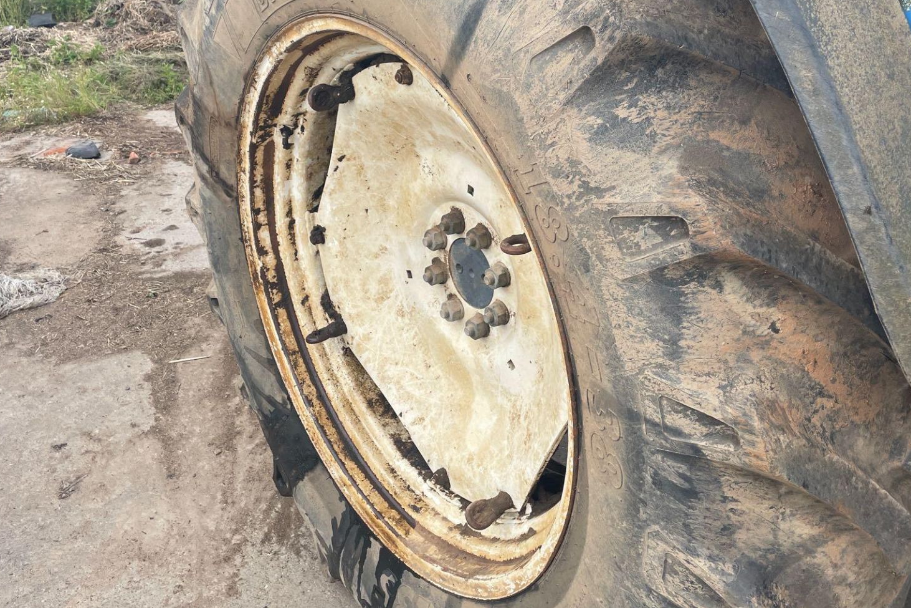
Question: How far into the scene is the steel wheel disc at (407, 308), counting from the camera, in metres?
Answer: roughly 1.957 metres

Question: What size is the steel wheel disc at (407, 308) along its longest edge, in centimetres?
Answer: roughly 98.0 centimetres

